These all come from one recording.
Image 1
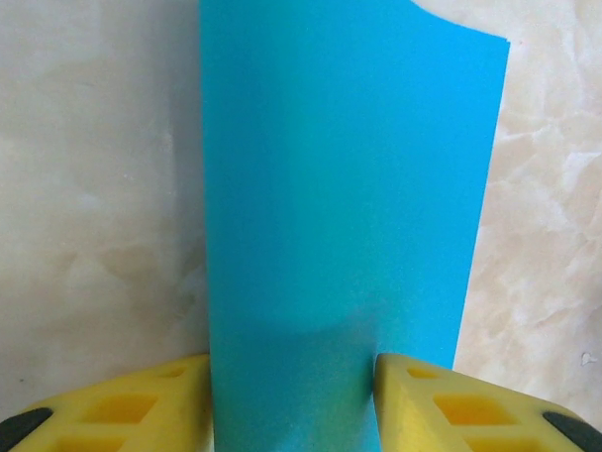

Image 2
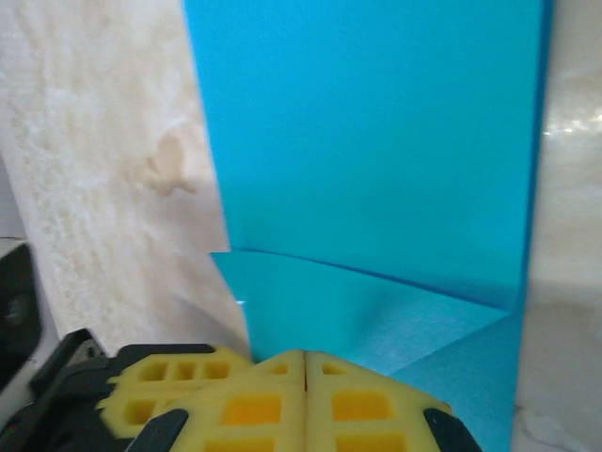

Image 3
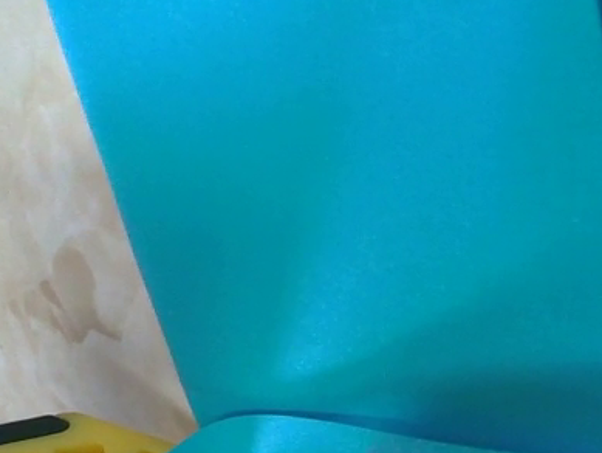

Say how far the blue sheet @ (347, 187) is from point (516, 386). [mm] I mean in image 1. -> 133
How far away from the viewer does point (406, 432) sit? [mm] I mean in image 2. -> 58
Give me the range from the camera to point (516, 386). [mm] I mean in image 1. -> 162
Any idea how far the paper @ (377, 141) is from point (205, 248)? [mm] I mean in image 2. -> 100
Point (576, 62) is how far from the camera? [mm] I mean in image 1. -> 125
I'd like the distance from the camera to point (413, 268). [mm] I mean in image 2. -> 90
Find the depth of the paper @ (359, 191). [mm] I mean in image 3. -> 85
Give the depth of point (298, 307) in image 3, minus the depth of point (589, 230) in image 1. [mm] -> -55
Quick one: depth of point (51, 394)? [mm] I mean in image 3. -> 209
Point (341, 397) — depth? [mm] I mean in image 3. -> 99
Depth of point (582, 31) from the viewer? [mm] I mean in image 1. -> 122
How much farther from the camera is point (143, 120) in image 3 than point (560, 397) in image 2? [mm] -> 45
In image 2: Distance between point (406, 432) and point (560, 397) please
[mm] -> 39
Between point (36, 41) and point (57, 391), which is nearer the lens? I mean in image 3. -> point (36, 41)
